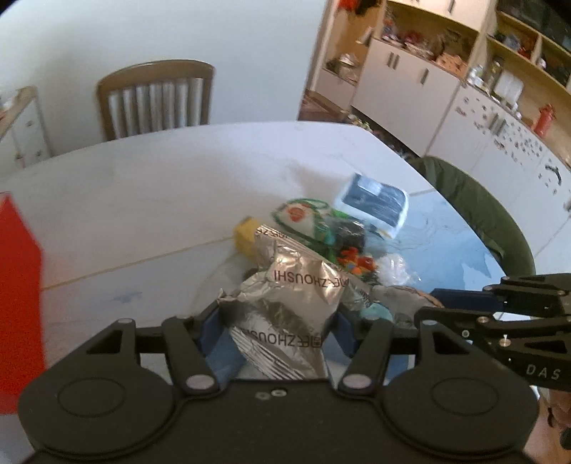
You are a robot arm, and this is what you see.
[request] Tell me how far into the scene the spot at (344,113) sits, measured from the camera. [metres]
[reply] Roughly 2.327 meters
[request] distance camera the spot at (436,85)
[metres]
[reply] Roughly 1.494 meters
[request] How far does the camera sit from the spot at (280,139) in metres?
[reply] Roughly 0.489 meters
